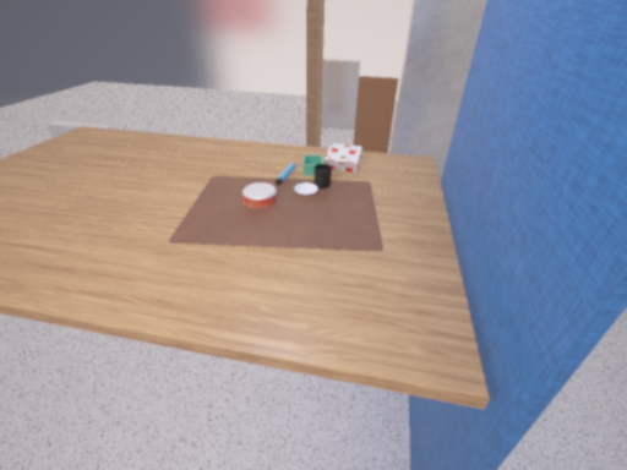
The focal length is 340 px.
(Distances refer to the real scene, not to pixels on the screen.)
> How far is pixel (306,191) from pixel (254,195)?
15.6 centimeters
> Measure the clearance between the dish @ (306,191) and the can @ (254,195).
5.6 centimeters
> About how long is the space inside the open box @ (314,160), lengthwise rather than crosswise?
6.5 centimeters
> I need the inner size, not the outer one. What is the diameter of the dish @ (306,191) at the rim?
5.6 centimeters
